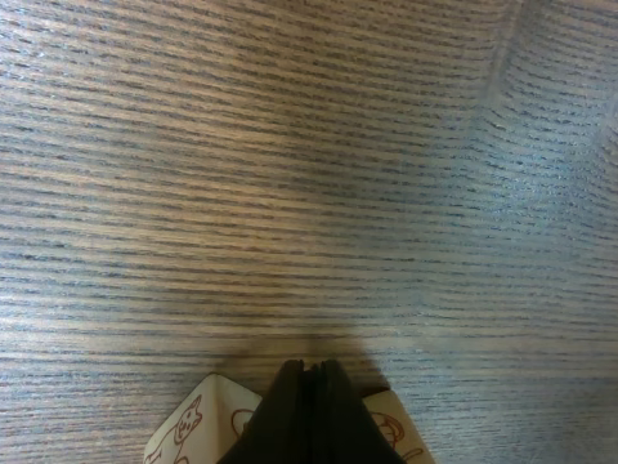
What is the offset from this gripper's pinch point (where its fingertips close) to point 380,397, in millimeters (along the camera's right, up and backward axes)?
(20, -14, -25)

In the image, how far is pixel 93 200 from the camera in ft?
0.281

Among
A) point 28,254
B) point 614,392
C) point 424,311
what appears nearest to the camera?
point 28,254

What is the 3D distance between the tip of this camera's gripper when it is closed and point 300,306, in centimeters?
1.9

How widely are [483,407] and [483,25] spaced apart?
115 millimetres

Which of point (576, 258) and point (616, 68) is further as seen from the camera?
point (576, 258)

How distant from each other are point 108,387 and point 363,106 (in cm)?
9.0

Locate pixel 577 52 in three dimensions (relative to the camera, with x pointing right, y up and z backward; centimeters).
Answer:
(6.3, 4.2, -9.6)

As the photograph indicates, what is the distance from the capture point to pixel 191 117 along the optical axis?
0.084 meters

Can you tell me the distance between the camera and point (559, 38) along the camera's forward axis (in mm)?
94

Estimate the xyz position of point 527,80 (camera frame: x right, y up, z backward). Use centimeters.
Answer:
(5.1, 3.5, -9.6)

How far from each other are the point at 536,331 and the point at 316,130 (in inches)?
3.74

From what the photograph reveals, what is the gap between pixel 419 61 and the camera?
89mm

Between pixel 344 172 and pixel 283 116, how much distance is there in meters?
0.018

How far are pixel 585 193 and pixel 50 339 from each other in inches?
5.49

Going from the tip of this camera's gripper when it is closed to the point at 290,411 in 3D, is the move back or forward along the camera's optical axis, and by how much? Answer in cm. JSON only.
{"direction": "back", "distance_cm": 2.7}

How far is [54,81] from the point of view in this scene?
0.251 ft

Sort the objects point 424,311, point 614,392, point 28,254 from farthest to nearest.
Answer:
point 614,392
point 424,311
point 28,254

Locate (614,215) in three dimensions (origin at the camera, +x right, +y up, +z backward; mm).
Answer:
(88, 5, -117)

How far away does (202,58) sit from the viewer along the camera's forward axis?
0.080 meters

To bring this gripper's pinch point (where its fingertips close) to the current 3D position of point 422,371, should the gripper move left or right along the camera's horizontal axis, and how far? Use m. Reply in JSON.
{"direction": "right", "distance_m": 0.033}

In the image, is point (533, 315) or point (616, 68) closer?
point (616, 68)

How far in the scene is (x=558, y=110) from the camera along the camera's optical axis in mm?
101

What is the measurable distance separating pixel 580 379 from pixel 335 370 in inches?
4.26

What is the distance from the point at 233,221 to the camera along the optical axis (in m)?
0.094

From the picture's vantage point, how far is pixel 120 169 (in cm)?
8.5

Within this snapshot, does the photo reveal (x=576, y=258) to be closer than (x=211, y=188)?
No
